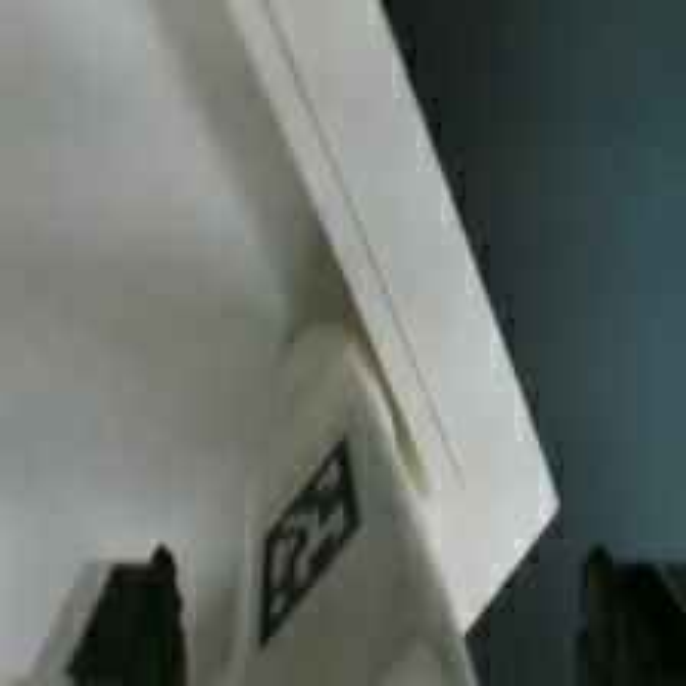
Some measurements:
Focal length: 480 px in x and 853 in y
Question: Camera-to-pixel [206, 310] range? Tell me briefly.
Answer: The camera sees pixel [206, 310] at a depth of 13.9 centimeters.

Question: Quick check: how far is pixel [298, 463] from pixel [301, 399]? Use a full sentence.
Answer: The segment joining pixel [298, 463] and pixel [301, 399] has a length of 1.8 centimeters.

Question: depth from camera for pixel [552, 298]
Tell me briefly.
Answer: The picture puts pixel [552, 298] at a depth of 15.7 centimeters.

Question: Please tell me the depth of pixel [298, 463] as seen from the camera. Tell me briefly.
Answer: The range from the camera to pixel [298, 463] is 10.4 centimeters.

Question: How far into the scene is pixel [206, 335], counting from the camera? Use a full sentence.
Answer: From the look of it, pixel [206, 335] is 14.1 centimeters from the camera.

